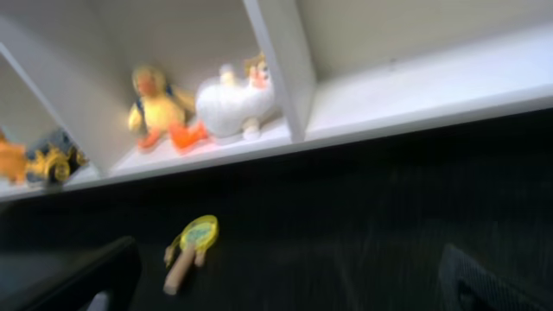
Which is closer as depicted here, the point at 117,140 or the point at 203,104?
the point at 203,104

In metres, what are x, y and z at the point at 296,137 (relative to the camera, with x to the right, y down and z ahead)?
(0.024, -0.022, 0.313)

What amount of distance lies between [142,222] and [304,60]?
0.347 m

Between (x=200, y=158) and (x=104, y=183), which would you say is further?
(x=104, y=183)

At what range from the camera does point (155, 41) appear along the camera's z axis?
45.0 cm

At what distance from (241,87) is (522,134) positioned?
32.7 centimetres

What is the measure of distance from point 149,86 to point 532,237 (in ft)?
1.623

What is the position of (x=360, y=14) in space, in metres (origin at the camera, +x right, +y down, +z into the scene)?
(0.122, -0.204, 0.399)

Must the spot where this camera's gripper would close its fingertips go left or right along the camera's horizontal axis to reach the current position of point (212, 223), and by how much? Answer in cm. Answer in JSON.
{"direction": "left", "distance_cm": 8.0}

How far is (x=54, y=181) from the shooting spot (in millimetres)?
461

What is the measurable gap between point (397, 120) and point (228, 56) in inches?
11.11

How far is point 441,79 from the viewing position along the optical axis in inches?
12.22

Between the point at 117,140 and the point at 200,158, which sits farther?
the point at 117,140

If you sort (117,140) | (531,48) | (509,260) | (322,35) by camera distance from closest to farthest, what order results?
(509,260) < (531,48) < (322,35) < (117,140)

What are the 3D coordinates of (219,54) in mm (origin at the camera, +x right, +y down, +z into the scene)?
(-88, -163, 444)

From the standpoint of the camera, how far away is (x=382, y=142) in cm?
39.9

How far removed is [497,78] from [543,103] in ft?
0.157

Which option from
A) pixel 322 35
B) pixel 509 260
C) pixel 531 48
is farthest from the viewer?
pixel 322 35

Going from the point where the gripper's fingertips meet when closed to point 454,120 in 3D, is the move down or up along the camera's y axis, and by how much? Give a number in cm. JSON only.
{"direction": "up", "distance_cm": 6.6}

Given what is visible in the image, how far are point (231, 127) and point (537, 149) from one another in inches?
13.26

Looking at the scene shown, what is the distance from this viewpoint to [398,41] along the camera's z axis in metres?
0.413

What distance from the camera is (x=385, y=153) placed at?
1.236 feet

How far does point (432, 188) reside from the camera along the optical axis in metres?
0.302

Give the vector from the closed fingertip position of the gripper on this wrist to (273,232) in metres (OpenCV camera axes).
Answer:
(-0.002, 0.056, 0.230)

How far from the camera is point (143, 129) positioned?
0.490 meters

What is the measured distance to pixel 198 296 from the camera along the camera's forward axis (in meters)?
0.290

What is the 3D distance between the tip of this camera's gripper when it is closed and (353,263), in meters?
0.189
